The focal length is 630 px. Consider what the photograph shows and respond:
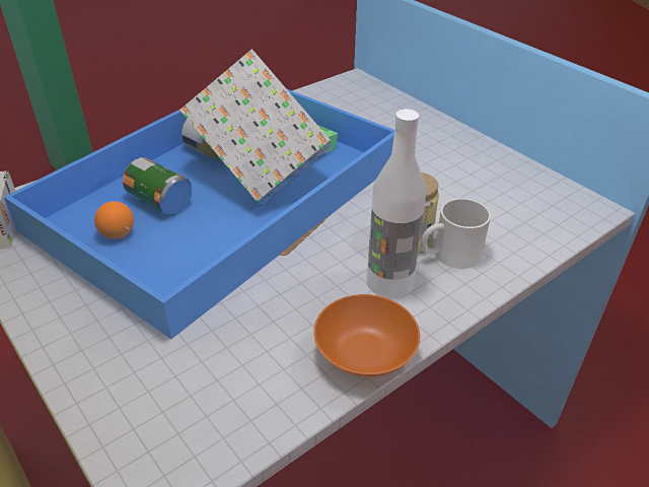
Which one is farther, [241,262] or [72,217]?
[72,217]

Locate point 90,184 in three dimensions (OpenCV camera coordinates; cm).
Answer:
(-43.7, -11.1, 118.8)

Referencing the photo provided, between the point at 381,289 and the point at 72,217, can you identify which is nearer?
the point at 381,289

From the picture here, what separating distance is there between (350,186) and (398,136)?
338 millimetres

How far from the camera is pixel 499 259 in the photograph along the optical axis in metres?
1.07

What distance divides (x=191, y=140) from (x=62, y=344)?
51.1cm

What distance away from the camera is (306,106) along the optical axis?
1.35m

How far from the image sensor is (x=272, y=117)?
1.13 m

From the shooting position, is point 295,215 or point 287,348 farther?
point 295,215

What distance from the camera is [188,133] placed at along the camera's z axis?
1.27m

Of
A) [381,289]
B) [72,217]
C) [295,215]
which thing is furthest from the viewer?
[72,217]

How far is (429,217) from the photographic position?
1.03m

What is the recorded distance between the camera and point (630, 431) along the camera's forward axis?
1597 mm

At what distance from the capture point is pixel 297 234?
1094 millimetres

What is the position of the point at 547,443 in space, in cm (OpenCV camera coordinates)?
(55.0, 49.5, 156.8)

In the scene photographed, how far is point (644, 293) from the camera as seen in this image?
1.98m

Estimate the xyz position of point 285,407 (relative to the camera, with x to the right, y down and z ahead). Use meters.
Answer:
(-0.052, 0.216, 0.839)

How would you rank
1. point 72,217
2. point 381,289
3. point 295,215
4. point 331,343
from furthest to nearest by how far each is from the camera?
point 72,217, point 295,215, point 381,289, point 331,343

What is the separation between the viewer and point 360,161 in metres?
1.17

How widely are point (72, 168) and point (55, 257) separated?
17.8 cm

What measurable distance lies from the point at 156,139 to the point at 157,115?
163.0 centimetres

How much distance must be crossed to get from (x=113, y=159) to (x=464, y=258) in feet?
2.23

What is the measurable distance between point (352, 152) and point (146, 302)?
22.79 inches
